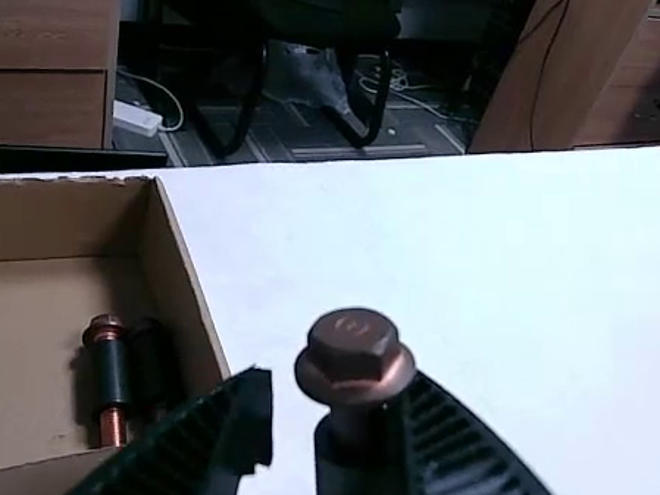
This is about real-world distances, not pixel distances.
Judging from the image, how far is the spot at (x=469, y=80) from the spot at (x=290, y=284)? Approx. 206.0 cm.
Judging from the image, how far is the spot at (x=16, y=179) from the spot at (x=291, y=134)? Approx. 154.1 cm.
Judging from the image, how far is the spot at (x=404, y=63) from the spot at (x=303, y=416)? Approx. 226.4 cm.
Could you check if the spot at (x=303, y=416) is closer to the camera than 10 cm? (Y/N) N.
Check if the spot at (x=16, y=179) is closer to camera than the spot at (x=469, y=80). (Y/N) Y.
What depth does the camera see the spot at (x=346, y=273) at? Approx. 39.9 cm.
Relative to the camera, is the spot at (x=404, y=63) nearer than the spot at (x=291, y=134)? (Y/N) N.
